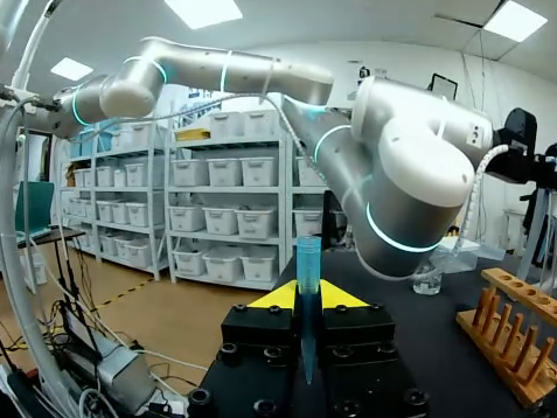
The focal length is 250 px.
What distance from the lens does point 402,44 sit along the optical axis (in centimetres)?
203.8

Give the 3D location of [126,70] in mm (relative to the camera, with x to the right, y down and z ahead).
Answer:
(-321, -269, 374)

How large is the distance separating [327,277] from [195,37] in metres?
2.857

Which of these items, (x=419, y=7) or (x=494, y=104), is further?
(x=494, y=104)

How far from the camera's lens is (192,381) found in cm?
98.4

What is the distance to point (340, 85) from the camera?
2.249 metres

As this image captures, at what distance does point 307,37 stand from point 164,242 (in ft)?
8.986

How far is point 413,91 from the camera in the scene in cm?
24.9

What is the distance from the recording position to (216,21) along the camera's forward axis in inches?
74.11

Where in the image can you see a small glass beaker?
(429,279)

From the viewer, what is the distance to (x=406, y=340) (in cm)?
27.0

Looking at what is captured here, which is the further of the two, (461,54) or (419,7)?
(461,54)

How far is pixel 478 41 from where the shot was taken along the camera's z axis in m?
1.539

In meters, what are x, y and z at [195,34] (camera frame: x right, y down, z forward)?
(-0.994, -1.892, 2.124)

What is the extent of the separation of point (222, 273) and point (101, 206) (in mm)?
1883

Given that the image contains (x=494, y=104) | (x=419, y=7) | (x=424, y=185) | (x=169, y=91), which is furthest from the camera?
(x=169, y=91)

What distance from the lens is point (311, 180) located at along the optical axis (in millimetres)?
1896

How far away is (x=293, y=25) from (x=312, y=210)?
188.9 cm
